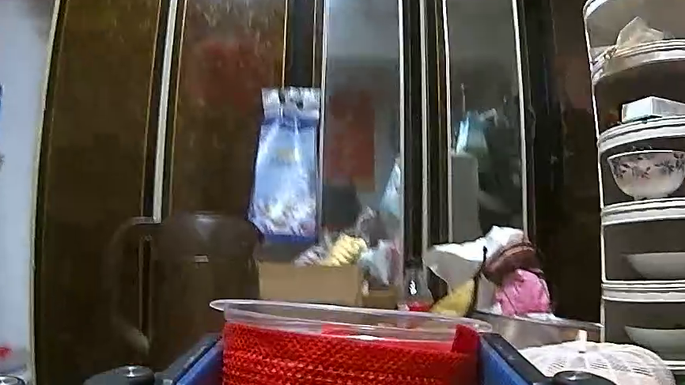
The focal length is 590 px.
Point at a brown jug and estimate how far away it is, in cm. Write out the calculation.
Position in the image: (198, 254)
Edges: (105, 290), (258, 290)
Size in the image = 258 - 105 = 153 px
Actual size ≈ 19.8 cm
Distance from the camera = focal length · actual size / size in the image = 590 · 19.8 / 153 = 76.4 cm
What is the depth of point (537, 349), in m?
0.614
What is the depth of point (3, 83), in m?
1.812
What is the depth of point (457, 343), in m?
0.120
